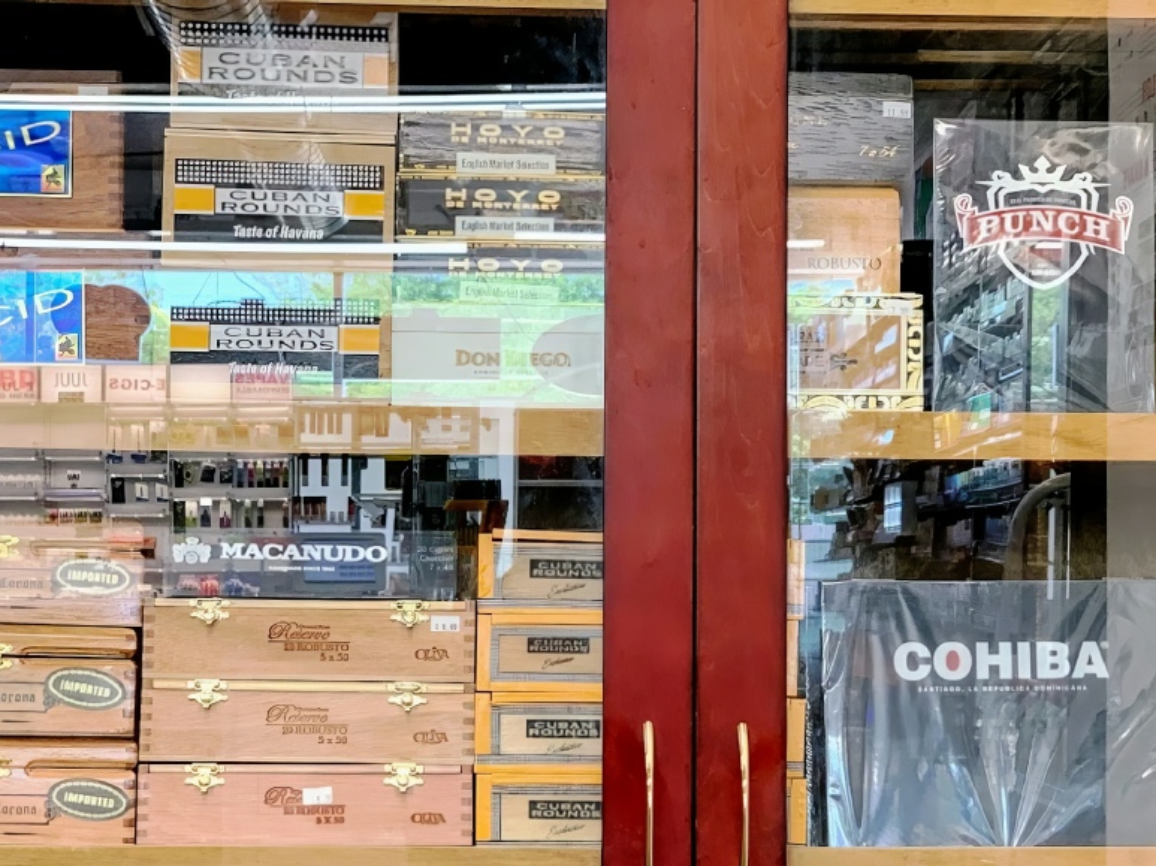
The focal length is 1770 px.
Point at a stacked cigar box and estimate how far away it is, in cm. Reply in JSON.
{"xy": [308, 721], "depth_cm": 118.0}
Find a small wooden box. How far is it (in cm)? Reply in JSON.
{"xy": [305, 805], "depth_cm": 117.4}
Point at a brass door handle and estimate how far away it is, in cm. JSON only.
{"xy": [745, 806], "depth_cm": 110.4}
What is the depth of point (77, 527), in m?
1.193
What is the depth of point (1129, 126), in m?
1.252
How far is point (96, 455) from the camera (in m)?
1.193
